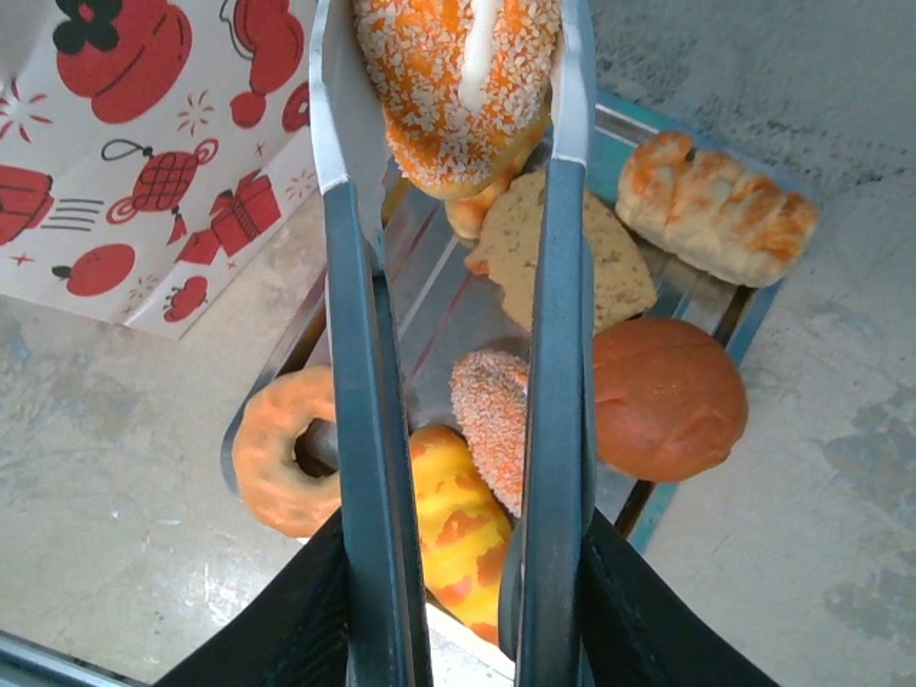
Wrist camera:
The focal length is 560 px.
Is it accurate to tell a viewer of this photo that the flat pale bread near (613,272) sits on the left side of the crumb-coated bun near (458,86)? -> no
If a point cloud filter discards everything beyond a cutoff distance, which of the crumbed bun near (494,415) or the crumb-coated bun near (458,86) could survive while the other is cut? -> the crumb-coated bun
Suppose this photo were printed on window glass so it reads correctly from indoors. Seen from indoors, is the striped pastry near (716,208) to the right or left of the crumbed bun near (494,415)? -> right
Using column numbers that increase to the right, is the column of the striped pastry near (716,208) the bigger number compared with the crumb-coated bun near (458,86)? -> yes
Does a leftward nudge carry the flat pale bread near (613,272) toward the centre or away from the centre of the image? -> toward the centre
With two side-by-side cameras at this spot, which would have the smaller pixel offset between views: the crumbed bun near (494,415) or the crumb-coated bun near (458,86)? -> the crumbed bun
